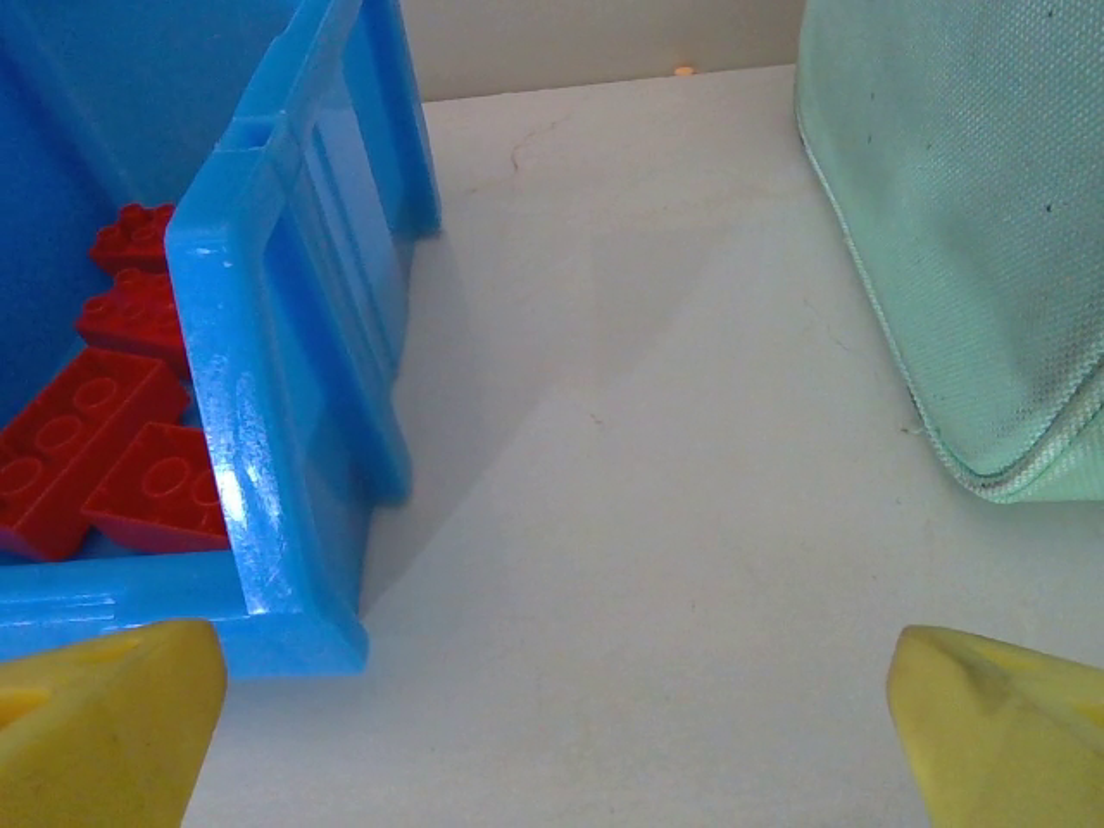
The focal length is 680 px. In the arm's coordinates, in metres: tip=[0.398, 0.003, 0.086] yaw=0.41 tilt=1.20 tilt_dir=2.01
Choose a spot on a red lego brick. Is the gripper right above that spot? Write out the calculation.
Red lego brick: at (66, 439)
Spot straight below the gripper: (581, 788)
Offset right in the image ≈ -0.147 m
Offset up in the image ≈ 0.086 m
Image right, in the arm's axes = (cos(yaw), sin(yaw)) = (cos(0.41), sin(0.41)) = (0.917, 0.399)
Image up, in the arm's axes = (-sin(yaw), cos(yaw)) = (-0.399, 0.917)
Move = offset right * image right + offset up * image up = -0.147 * (0.917, 0.399) + 0.086 * (-0.399, 0.917) = (-0.169, 0.020) m
Goal = tip + move = (0.398, 0.003) + (-0.169, 0.020) = (0.229, 0.023) m
Length of the move = sqrt((-0.169)^2 + 0.020^2) = 0.170 m
Lined up (within 0.02 m)? 0.170 >= 0.02, so no
